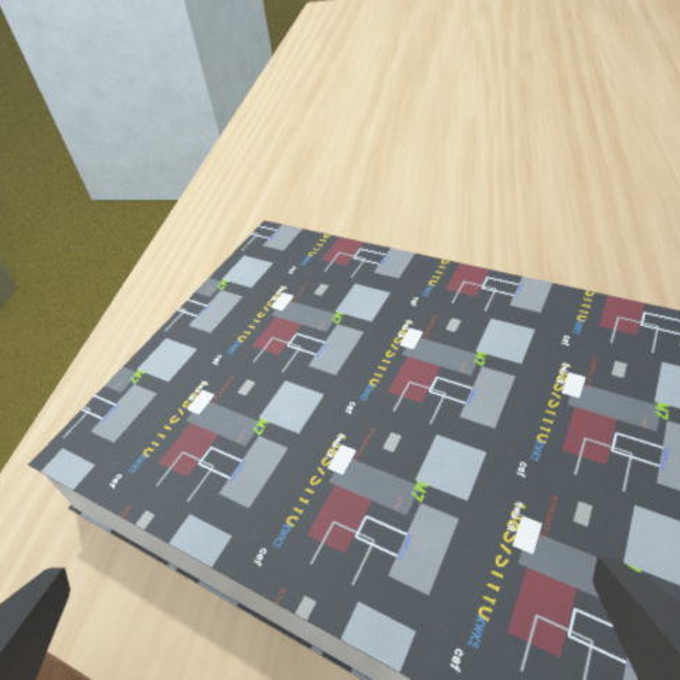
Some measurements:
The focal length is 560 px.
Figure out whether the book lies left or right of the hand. right
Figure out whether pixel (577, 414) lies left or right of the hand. right
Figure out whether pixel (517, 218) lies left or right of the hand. right
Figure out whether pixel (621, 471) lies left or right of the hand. right
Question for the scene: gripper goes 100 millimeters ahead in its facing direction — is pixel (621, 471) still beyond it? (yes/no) no
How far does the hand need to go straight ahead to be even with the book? about 82 millimeters
